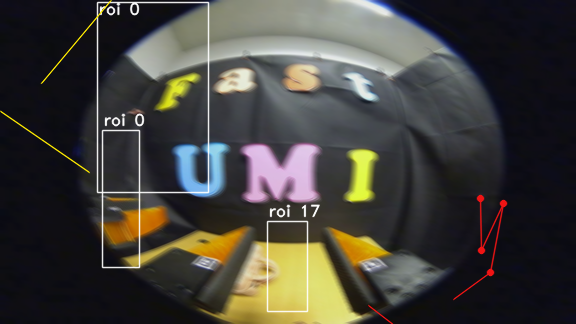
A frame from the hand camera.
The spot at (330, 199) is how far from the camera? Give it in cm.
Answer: about 67.8 cm
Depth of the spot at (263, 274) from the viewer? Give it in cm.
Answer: about 43.1 cm
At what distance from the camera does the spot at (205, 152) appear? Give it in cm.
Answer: about 63.2 cm
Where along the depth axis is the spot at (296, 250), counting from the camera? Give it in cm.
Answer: about 66.3 cm
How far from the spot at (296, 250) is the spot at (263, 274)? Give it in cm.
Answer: about 27.7 cm
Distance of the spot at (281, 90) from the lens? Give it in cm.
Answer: about 68.6 cm
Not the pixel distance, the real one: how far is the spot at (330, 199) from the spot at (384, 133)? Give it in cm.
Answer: about 53.8 cm
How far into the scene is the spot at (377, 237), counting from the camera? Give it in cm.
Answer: about 70.3 cm
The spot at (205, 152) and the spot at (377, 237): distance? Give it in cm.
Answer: about 116.9 cm
